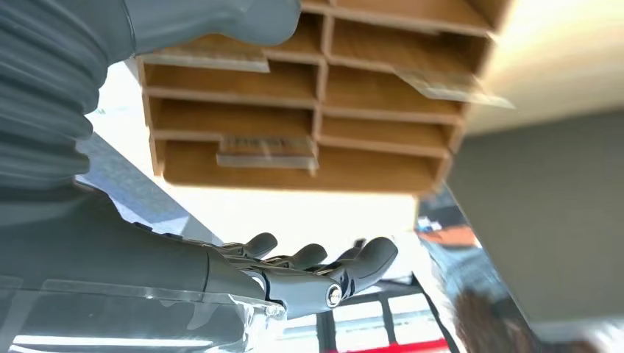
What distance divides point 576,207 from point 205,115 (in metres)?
0.305

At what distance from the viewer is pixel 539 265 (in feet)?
0.750

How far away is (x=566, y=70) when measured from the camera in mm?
332

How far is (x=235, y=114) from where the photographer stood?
211 millimetres

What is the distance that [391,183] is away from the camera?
237 millimetres

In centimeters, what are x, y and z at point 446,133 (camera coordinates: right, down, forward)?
(10.0, -3.5, 23.4)

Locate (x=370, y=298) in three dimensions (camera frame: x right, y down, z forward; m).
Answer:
(0.630, 1.265, 3.381)

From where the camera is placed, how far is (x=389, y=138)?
0.224m

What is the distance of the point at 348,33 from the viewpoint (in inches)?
8.05

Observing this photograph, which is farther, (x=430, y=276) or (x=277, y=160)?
(x=430, y=276)

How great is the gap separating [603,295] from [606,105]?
0.954 ft

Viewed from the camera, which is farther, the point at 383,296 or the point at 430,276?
the point at 383,296

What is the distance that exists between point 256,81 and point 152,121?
0.067 metres

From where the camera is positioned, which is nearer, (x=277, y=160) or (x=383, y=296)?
(x=277, y=160)

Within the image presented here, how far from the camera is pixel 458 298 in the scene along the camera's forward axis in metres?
0.836

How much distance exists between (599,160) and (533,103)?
0.094m

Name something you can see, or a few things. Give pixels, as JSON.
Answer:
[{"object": "palm", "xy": [237, 261]}]

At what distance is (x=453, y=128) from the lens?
0.226 m
